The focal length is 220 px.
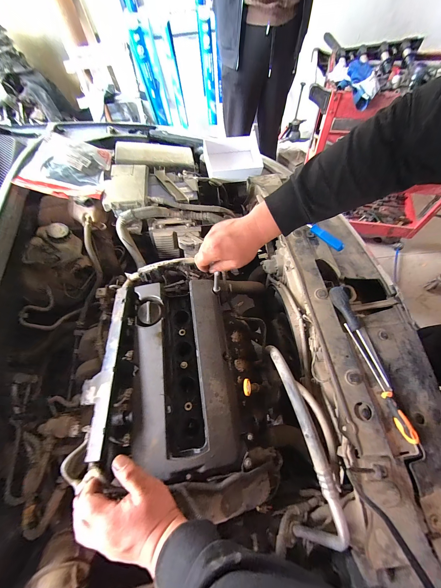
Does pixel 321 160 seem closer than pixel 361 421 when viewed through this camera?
Yes

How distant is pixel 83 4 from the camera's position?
49.68 inches

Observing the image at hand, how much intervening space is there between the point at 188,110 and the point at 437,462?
2.054m

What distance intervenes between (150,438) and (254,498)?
0.215 m

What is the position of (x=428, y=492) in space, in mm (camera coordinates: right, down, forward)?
(349, 333, 347)

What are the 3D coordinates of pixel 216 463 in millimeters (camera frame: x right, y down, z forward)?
(-6, 308, 391)

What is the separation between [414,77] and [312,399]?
1.292 meters

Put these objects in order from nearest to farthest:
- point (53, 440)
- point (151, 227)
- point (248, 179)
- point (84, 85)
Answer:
point (53, 440) < point (151, 227) < point (248, 179) < point (84, 85)

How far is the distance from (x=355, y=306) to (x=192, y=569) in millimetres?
517

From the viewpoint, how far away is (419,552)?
1.031 feet

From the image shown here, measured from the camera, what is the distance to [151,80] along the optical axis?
133.1 centimetres

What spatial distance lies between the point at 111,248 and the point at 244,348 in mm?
513

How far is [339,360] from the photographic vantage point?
17.42 inches

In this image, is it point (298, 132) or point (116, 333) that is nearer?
point (116, 333)

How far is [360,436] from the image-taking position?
38.2cm

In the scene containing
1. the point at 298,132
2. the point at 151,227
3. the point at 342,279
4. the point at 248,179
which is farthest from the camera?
the point at 298,132

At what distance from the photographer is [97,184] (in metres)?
0.649

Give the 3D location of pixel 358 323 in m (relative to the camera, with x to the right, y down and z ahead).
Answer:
(0.301, 0.066, 0.460)

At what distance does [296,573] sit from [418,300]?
1.543 meters

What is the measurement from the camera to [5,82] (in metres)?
1.362

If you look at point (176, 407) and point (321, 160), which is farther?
point (176, 407)

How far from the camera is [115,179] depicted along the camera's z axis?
2.131ft

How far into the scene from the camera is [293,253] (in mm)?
577
